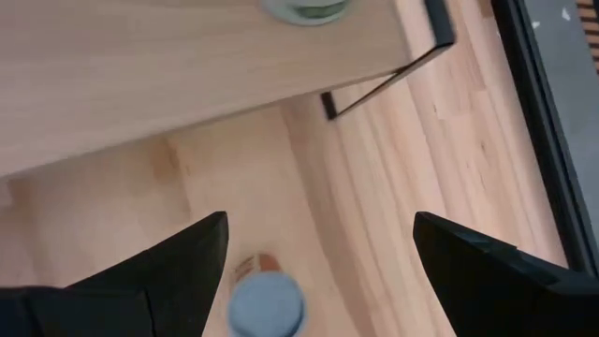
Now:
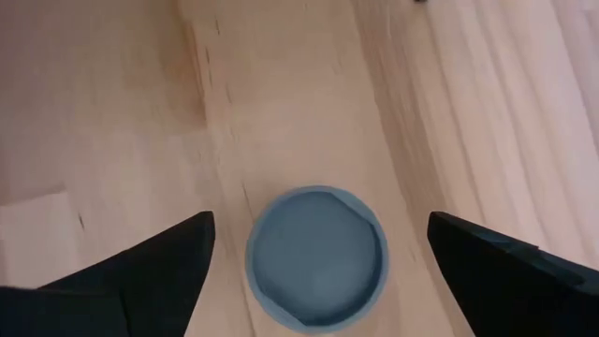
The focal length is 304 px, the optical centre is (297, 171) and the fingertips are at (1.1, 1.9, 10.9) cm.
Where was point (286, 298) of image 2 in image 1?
[249, 334]
